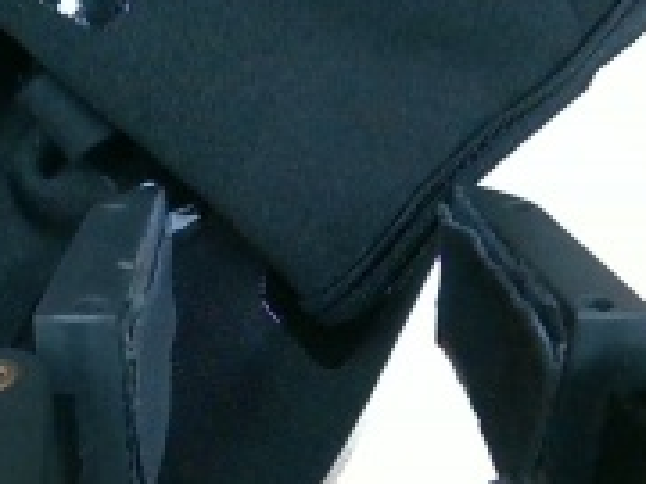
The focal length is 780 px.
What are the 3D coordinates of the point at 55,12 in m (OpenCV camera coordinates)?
(-0.034, -0.029, 0.097)

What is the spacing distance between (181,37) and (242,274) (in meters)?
0.032

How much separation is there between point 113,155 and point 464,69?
50 millimetres

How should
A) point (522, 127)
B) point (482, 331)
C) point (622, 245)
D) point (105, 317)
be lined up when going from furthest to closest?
point (622, 245) > point (522, 127) > point (482, 331) > point (105, 317)

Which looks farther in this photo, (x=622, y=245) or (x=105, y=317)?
(x=622, y=245)

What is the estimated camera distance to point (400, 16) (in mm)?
108

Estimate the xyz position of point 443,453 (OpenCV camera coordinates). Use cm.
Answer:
(1.9, 3.5, 12.9)

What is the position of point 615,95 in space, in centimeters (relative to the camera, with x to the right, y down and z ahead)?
(5.2, -2.6, 14.5)

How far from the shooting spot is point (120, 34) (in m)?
0.099

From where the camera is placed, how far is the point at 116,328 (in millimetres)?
73

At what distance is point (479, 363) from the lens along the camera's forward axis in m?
0.097

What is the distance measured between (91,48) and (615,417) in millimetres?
74

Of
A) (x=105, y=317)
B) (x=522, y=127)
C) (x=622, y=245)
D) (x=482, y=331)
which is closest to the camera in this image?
(x=105, y=317)

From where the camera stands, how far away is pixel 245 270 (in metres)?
0.106

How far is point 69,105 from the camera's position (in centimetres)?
9.9

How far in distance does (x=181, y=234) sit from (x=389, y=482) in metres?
0.054

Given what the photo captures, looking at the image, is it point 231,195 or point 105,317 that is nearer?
point 105,317

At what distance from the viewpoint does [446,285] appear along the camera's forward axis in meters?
0.107

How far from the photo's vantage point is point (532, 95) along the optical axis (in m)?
0.116

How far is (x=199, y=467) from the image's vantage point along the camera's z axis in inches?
4.15

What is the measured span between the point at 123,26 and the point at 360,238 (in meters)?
0.041

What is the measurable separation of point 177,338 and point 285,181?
2.5 cm

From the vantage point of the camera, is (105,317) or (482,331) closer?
(105,317)
